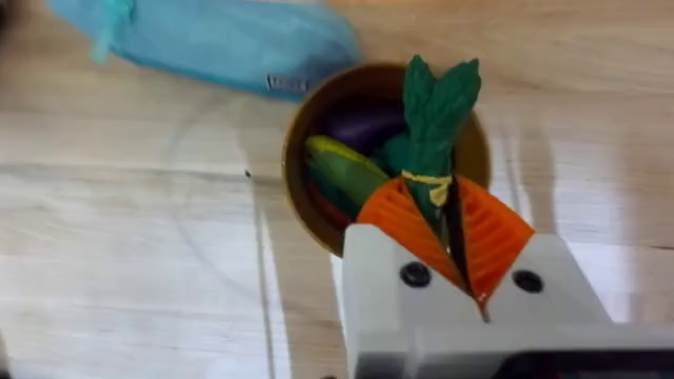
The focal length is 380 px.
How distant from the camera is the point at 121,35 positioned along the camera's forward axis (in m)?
0.316

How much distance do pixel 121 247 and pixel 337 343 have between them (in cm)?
21.4

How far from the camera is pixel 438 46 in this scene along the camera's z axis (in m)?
0.335

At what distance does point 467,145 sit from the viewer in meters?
0.272

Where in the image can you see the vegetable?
[434, 105]

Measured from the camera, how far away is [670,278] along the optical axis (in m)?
0.339

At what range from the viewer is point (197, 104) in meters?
0.342

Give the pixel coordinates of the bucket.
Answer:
(300, 200)

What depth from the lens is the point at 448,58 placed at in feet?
1.101

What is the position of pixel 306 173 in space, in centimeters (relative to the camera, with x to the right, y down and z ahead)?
(-2.0, -1.5, 28.2)

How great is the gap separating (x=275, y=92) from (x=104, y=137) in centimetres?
16.1

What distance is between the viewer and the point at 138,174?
1.132 ft

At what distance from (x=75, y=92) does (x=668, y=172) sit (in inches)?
20.86

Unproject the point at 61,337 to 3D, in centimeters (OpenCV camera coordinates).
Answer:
(-24.9, 13.2, 35.0)

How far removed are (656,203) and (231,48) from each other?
0.390 meters

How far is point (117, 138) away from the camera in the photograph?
34.4cm
